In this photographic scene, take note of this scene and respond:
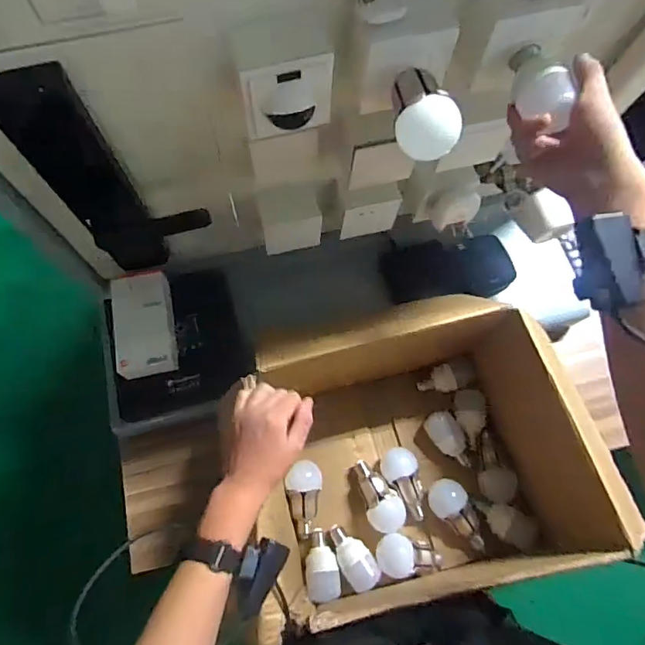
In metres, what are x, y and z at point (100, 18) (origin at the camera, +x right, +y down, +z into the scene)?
(-0.184, -0.251, 0.370)

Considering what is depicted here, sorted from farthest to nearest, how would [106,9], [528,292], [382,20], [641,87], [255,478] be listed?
[528,292], [641,87], [255,478], [382,20], [106,9]

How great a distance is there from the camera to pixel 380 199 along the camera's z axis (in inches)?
27.32

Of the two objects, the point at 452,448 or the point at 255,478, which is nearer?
the point at 255,478

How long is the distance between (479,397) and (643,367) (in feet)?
1.449

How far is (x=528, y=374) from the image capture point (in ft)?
2.271

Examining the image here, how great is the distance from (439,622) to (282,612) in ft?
0.565

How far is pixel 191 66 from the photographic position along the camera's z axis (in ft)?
1.555

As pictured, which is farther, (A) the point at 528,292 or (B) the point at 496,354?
(A) the point at 528,292

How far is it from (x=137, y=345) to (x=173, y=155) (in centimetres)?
28.9

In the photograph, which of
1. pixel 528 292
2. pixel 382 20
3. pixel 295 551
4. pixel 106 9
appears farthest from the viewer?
pixel 528 292

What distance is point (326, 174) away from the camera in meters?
0.648

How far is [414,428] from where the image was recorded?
0.814 meters

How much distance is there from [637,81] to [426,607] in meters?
0.668

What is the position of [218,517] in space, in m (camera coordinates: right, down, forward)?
(-0.112, 0.209, 0.507)

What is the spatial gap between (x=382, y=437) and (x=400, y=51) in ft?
1.939

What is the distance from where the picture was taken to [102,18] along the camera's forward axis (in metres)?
0.370

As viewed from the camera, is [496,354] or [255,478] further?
[496,354]

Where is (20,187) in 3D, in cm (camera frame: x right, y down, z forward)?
(-34.3, -15.3, 51.2)

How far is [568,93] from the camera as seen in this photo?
42.5 centimetres

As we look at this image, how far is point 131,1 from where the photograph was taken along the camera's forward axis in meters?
0.358

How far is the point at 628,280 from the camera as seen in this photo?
13.75 inches

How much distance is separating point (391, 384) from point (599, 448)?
0.331 m
